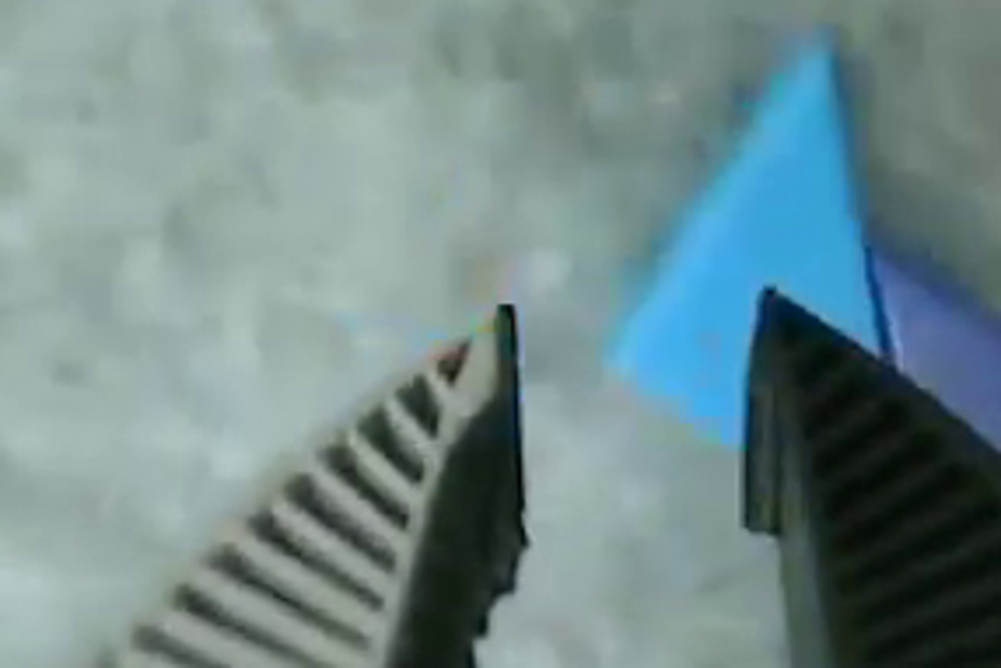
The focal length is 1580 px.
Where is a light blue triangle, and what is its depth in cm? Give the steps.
Pixel: (775, 218)
Edge pixels: (701, 196), (877, 311)
Span in the image = √((877 − 701)² + (311 − 196)²) = 210 px
Actual span ≈ 1.9 cm
Distance = focal length × actual span / span in the image = 1580 × 1.9 / 210 = 14.3 cm
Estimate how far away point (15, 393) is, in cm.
15.1
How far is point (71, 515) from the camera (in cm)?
15.4
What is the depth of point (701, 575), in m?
0.159
